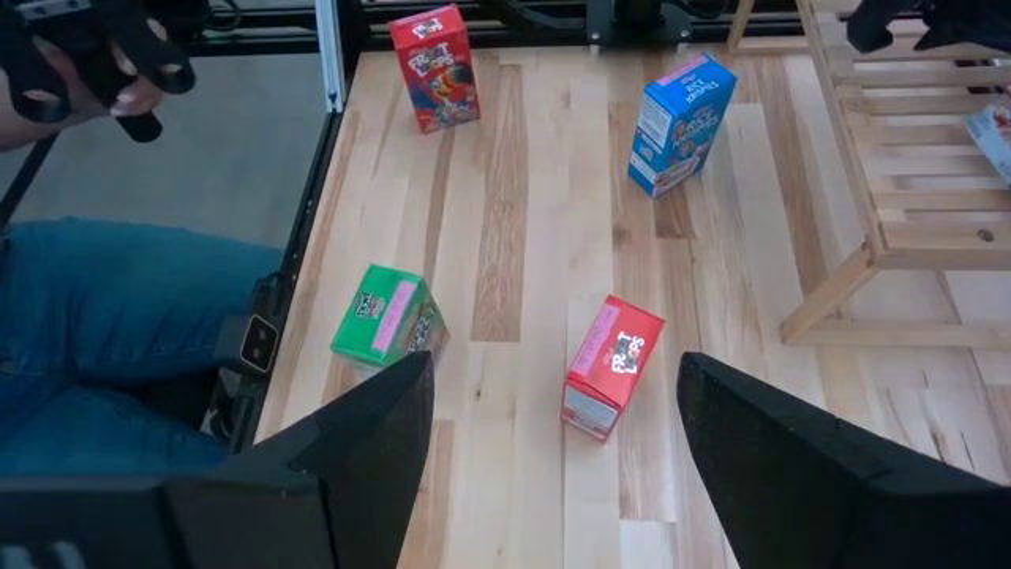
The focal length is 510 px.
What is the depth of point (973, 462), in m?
0.402
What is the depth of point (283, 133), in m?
1.830
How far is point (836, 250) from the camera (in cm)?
50.0
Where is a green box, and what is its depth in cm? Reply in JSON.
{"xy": [390, 324], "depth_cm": 36.4}
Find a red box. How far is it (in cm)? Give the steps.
Position in the image: (430, 33)
Endpoints: (405, 78), (472, 59)
Size in the image = sqrt((472 - 405)^2 + (78 - 59)^2) = 70 px
Real size ≈ 7.3 cm
Depth = focal length * real size / size in the image = 510 * 7.3 / 70 = 53.2 cm
